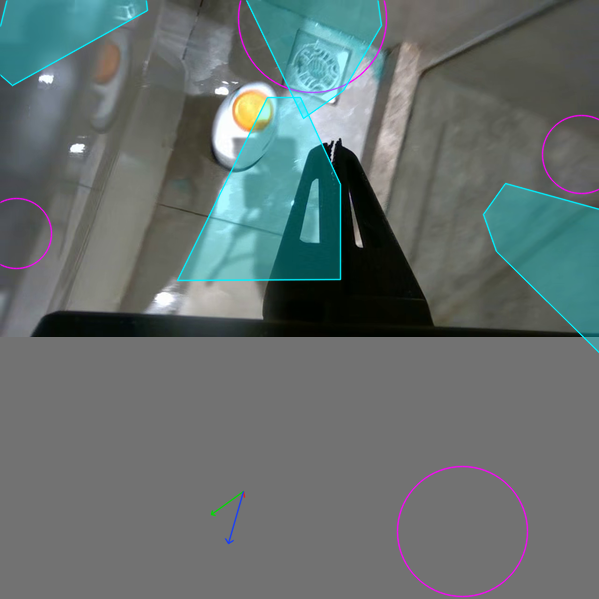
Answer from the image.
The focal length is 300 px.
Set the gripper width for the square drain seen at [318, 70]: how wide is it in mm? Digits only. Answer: 101
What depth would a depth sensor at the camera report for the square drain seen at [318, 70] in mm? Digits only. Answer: 533
